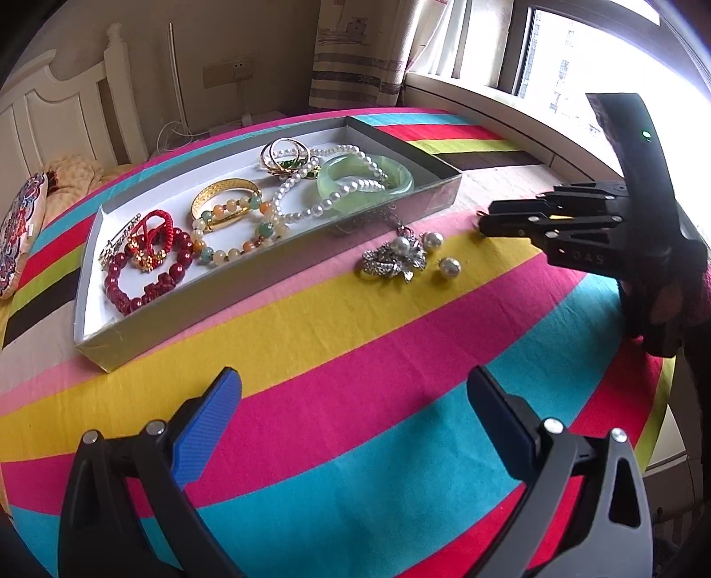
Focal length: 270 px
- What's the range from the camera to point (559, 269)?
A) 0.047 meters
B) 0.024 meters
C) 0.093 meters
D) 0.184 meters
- D) 0.184 meters
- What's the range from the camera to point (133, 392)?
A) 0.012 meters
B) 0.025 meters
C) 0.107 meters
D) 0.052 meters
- C) 0.107 meters
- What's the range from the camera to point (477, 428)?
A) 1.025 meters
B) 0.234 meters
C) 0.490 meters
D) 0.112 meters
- D) 0.112 meters
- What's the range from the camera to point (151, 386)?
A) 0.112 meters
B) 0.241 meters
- A) 0.112 meters
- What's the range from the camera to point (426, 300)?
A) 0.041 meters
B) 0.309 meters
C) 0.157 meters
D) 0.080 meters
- C) 0.157 meters
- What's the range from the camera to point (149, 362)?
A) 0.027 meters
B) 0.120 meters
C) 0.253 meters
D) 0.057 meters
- B) 0.120 meters
